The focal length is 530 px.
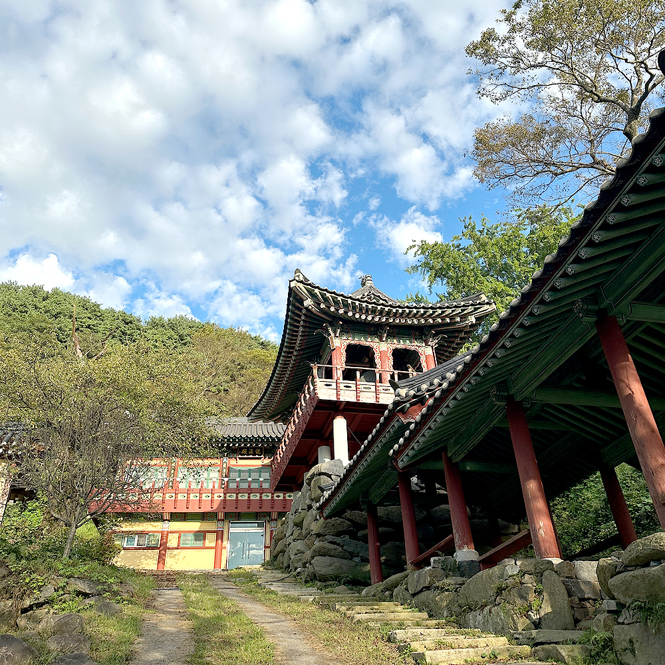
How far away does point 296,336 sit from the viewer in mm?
21281

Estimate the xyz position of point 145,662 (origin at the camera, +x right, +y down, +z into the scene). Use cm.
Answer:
(-233, 412, 657)

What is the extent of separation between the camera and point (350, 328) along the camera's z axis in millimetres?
21078

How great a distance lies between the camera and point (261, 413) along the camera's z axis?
28.3 meters

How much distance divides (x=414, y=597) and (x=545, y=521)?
11.2 feet

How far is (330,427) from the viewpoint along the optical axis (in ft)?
66.3

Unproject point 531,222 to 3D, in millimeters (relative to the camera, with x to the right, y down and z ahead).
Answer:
(8875, -4904, 23438)

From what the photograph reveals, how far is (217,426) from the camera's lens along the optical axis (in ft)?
89.2

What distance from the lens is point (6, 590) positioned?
9195 millimetres

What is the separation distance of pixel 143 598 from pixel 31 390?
7323 mm

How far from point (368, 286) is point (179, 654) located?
66.4ft

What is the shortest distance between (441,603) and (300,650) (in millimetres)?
2346

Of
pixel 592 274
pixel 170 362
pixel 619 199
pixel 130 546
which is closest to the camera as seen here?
pixel 619 199

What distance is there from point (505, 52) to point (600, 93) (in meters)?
3.64

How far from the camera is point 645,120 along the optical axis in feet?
53.5

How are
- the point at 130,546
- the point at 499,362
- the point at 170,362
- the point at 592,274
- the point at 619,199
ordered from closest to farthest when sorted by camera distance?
the point at 619,199
the point at 592,274
the point at 499,362
the point at 170,362
the point at 130,546

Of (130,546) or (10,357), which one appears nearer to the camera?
(10,357)

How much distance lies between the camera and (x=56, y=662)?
6.01 meters

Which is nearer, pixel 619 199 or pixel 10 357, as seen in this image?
pixel 619 199

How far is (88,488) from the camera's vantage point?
12.3 metres

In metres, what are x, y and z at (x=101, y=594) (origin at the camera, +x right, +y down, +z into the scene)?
(-4.56, 5.17, 10.38)

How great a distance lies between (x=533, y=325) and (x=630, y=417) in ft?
4.50

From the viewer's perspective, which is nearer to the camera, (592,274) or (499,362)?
(592,274)
